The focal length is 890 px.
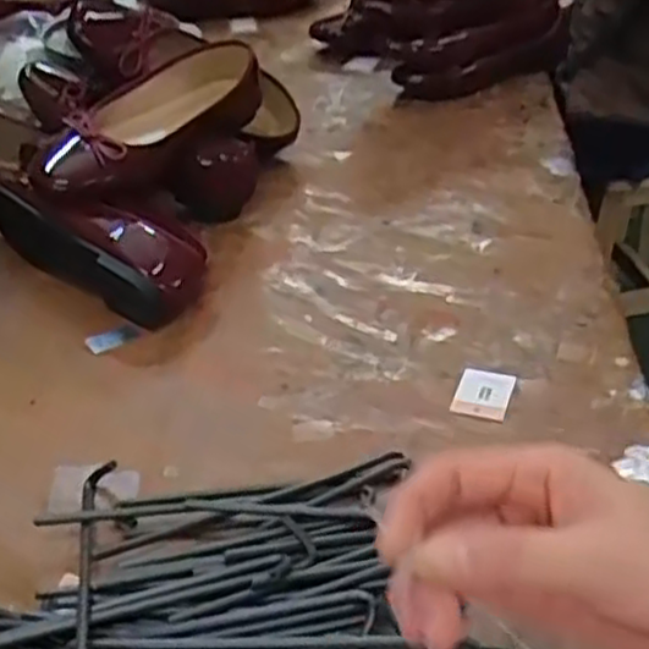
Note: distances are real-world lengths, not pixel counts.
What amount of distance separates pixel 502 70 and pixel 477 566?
2.846 ft

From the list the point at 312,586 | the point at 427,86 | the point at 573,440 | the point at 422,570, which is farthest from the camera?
the point at 427,86

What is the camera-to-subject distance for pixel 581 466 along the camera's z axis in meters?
0.307

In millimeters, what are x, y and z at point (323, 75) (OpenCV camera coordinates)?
(-1, -290, 1056)

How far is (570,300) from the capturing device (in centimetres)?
73.1

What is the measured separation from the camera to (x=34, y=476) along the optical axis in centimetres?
58.1

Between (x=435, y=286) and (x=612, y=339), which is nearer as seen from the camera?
(x=612, y=339)

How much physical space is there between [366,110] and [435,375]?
1.424 ft

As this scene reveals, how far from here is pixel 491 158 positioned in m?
0.932

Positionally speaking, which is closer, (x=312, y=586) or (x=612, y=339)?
(x=312, y=586)

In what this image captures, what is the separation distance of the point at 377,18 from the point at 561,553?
31.57 inches

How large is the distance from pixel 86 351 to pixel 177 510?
186 mm

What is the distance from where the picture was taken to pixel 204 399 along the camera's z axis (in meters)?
0.640

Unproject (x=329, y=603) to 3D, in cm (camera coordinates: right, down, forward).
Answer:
(0.3, 14.7, 46.4)

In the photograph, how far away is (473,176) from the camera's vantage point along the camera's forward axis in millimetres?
897

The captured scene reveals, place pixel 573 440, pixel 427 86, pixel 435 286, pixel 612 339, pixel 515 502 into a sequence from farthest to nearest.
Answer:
pixel 427 86
pixel 435 286
pixel 612 339
pixel 573 440
pixel 515 502

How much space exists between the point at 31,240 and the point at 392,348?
306 millimetres

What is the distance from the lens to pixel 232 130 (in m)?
0.808

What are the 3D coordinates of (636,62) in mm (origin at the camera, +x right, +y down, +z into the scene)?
(405, -339, 1171)

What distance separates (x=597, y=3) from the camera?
1.222m

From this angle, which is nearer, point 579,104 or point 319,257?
point 319,257

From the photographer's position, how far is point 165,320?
2.288ft

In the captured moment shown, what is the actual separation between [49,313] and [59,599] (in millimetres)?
310
